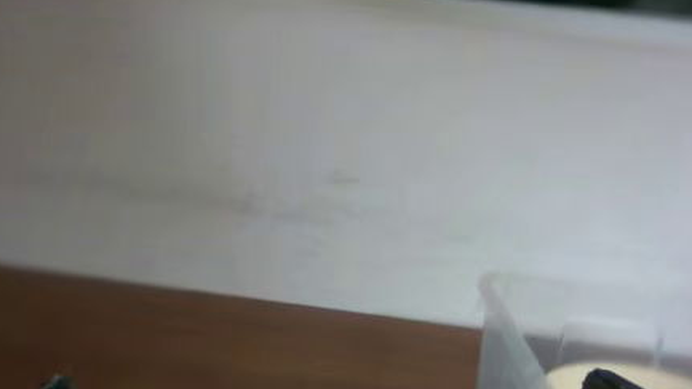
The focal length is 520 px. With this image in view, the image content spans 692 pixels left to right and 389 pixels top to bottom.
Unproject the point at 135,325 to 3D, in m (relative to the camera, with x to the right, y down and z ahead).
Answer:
(-0.238, 0.147, 0.572)

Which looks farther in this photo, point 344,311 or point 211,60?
point 344,311

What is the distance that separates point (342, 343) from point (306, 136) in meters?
0.242

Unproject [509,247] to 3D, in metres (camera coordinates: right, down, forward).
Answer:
(0.197, 0.064, 0.632)

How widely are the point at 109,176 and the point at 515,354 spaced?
0.518 metres

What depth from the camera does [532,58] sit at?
576mm

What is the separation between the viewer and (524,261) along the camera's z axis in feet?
2.083

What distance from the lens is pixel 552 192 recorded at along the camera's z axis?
61.2 cm

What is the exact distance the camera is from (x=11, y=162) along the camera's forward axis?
0.643 metres

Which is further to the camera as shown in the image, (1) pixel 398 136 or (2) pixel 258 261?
(2) pixel 258 261

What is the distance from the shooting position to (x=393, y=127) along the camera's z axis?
604 millimetres

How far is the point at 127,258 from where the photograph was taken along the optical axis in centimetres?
66.6

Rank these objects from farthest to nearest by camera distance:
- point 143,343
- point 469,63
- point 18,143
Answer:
point 18,143 > point 469,63 > point 143,343

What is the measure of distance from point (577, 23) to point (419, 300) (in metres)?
0.364

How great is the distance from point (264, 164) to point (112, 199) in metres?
0.202

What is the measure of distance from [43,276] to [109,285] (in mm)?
89

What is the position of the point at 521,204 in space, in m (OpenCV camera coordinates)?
(0.207, 0.012, 0.617)

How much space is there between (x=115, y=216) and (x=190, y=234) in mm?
99

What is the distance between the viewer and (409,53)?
0.582 meters

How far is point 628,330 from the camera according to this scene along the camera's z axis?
492 mm

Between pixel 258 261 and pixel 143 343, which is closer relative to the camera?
pixel 143 343

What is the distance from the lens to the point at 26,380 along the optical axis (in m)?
0.462

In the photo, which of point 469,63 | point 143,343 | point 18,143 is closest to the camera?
point 143,343
